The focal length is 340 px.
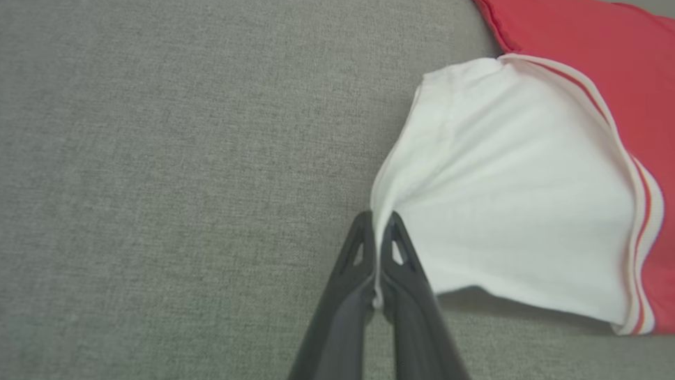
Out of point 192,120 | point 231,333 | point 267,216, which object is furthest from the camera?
point 192,120

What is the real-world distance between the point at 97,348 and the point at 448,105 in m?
0.172

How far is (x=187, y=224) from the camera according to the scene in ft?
0.487

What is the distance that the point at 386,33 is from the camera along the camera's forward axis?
22.2 centimetres

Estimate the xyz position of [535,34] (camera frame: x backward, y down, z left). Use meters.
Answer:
(-0.240, -0.115, -0.146)

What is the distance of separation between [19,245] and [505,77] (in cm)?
23.3

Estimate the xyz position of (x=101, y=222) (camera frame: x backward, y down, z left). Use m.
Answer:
(-0.146, 0.013, 0.098)

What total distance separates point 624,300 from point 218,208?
0.620 feet

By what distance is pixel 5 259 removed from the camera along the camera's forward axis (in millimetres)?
136

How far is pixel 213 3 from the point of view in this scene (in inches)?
8.67

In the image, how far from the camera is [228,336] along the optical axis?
13.1 centimetres

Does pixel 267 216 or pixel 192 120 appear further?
pixel 192 120

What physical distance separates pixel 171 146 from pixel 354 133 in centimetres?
8.8

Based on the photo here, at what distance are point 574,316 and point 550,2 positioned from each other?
0.856 ft

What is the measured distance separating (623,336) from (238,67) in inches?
9.28

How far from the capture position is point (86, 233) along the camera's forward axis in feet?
0.470

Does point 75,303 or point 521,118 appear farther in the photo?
point 521,118

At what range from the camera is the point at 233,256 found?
0.473 ft

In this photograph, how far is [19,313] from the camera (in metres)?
0.128

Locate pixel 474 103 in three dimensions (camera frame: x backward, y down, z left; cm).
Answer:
(-16.2, -4.2, -6.7)

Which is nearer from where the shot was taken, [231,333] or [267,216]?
[231,333]

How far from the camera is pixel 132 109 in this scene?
174mm

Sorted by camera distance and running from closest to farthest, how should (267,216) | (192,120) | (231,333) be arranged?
(231,333), (267,216), (192,120)
